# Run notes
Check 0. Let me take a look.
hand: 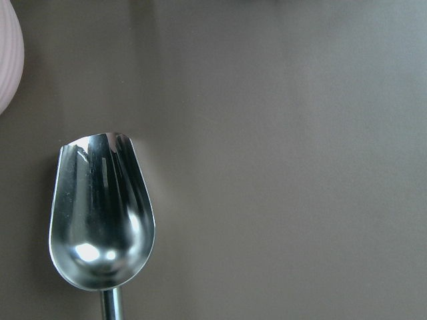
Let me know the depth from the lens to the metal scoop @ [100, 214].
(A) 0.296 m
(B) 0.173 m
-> A
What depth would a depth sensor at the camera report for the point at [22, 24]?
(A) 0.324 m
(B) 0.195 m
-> A
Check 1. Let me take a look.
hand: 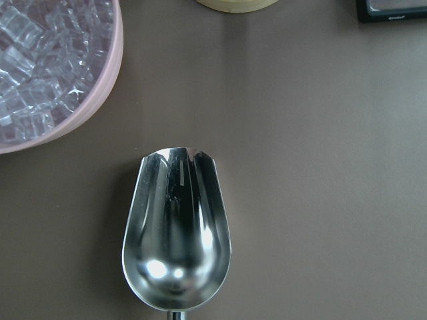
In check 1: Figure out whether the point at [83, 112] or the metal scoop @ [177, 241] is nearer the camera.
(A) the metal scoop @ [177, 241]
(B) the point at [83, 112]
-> B
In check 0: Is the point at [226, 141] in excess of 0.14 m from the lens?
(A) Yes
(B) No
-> A
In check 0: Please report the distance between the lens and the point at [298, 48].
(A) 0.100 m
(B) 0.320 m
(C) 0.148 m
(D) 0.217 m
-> B
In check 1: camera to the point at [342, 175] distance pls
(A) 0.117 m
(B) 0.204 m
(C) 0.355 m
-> C
